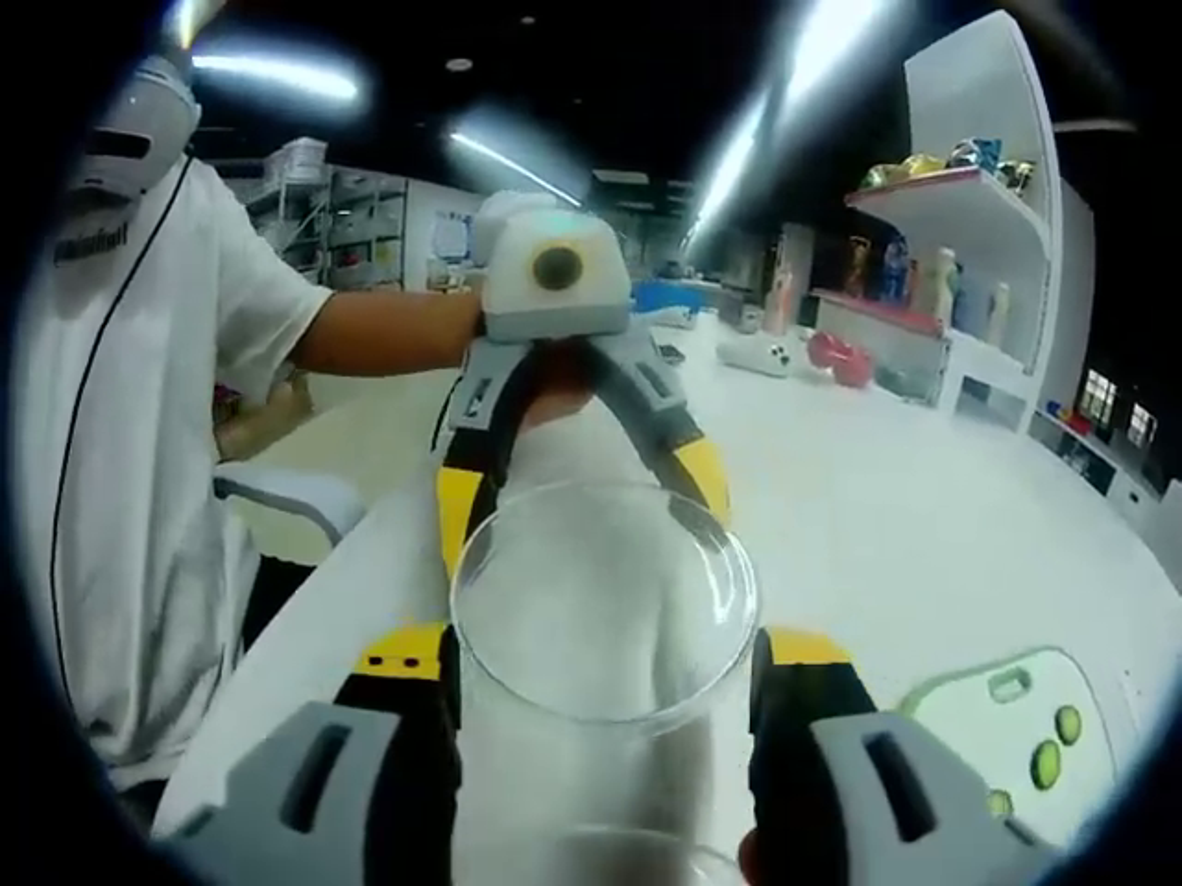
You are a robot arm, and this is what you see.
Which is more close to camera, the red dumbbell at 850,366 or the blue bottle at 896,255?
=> The red dumbbell is closer.
